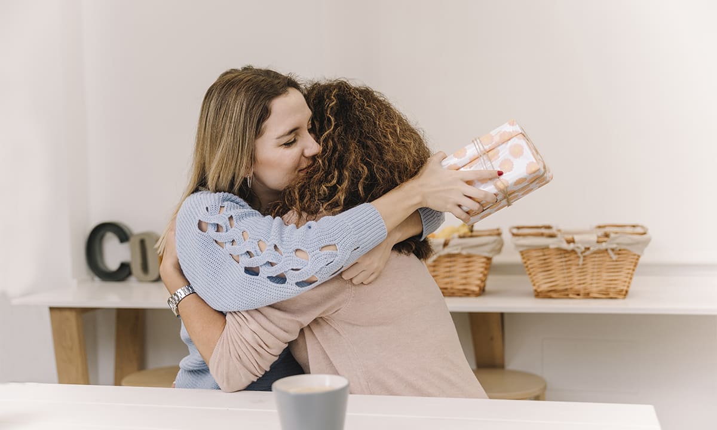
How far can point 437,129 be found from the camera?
250 centimetres

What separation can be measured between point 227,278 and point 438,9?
1.71m

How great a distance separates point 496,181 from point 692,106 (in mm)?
1531

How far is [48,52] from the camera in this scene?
2.64 metres

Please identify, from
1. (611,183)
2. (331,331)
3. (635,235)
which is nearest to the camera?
(331,331)

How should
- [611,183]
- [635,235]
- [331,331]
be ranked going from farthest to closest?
[611,183], [635,235], [331,331]

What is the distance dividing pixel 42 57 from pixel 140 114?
0.39 metres

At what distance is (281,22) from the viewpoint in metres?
2.61

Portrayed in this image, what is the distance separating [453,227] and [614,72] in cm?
76

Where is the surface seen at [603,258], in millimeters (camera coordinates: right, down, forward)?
(693, 124, 2039)

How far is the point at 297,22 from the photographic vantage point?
2.59m

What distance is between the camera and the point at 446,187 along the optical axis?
112 centimetres

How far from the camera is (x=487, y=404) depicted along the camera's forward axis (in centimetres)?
98

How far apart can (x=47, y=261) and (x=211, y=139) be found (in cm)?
175

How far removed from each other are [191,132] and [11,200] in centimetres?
68

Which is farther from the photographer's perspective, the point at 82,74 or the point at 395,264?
the point at 82,74

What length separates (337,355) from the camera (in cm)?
112

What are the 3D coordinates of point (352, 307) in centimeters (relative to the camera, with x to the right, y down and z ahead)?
(-1, 14, 111)

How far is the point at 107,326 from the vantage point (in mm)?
2850

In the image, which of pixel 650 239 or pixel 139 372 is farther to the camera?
pixel 139 372

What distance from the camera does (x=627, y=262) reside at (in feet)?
6.64

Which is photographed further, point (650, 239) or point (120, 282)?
point (120, 282)

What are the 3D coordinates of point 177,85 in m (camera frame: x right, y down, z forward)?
(-0.68, -0.49, 2.72)
